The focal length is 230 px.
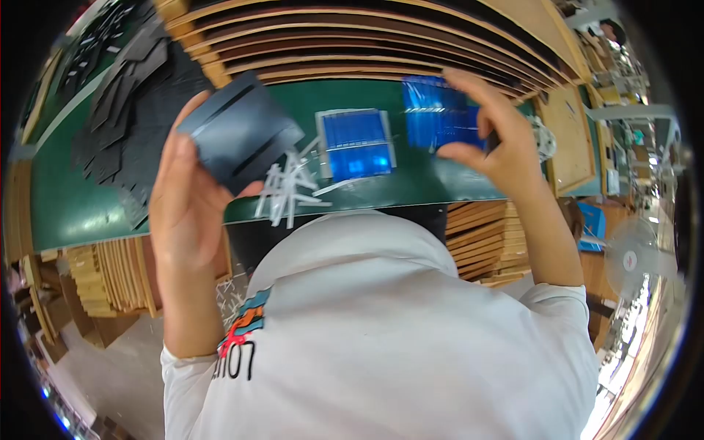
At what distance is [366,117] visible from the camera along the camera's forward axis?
9.19 inches

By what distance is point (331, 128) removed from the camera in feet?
0.75

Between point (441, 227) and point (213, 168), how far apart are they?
0.44 metres

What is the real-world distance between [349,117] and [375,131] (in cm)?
3.3

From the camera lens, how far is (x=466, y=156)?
0.17 m

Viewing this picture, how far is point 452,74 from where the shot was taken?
0.14 m

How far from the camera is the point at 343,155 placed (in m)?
0.23

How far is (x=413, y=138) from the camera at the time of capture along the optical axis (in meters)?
0.19

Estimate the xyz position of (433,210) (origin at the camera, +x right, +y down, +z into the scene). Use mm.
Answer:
(178, -32, 445)

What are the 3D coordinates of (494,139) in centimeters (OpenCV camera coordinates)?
(13.0, -7.7, 15.8)

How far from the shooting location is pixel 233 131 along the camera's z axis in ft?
0.49

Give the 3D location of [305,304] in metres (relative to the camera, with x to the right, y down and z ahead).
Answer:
(-0.032, 0.061, 0.165)

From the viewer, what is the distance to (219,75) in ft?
0.55

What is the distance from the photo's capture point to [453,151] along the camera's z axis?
0.18 m
